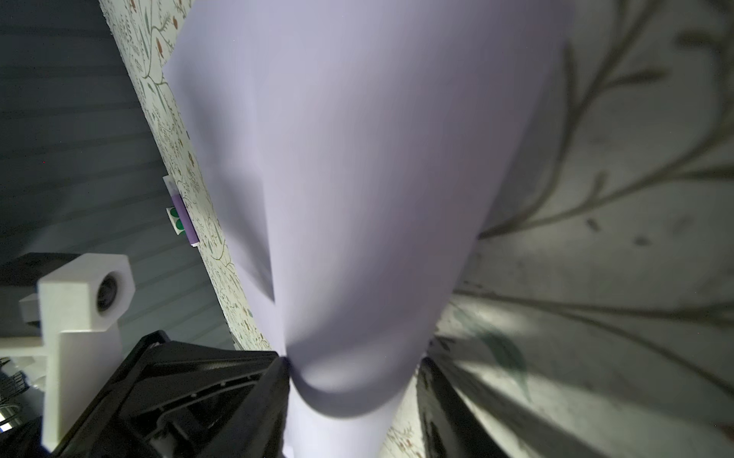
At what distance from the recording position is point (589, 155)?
46 millimetres

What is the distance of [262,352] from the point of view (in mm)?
170

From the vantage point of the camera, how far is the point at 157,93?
324mm

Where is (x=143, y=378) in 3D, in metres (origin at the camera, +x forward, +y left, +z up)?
(0.151, 0.125, -0.085)

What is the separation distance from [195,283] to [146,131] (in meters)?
0.323

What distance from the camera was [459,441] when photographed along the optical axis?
0.065 metres

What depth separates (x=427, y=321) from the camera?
0.296 ft

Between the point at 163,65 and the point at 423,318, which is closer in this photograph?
the point at 423,318

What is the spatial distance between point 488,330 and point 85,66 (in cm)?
70.9

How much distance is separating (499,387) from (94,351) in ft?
0.664

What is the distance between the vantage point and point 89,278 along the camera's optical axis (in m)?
0.125

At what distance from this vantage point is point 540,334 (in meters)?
0.063

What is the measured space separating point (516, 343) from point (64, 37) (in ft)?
2.405

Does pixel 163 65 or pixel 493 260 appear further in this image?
pixel 163 65

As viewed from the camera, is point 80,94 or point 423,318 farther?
point 80,94

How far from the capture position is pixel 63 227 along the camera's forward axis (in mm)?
468

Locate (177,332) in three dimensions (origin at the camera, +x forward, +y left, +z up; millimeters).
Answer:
(605, 421, -237)
